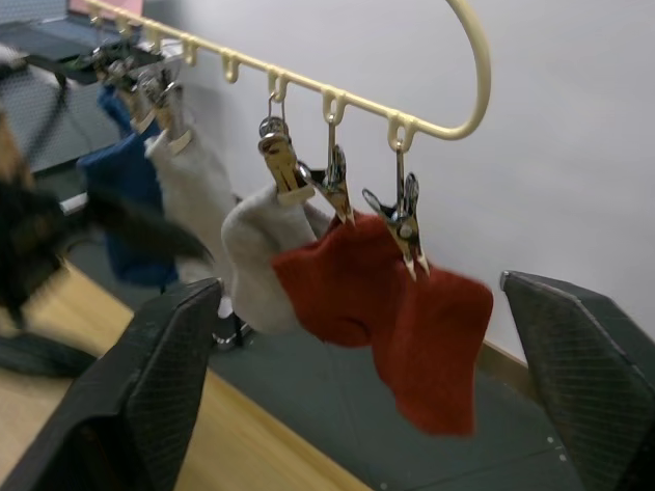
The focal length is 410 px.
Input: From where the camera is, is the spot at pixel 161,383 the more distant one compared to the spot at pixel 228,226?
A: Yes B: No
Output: B
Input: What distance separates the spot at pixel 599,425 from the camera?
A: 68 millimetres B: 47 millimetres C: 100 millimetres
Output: A
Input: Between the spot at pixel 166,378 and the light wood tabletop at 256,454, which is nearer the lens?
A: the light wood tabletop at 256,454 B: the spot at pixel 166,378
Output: B
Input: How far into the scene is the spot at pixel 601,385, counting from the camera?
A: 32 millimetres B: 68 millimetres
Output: B
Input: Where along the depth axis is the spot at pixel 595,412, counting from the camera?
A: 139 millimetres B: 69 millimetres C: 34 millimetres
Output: B
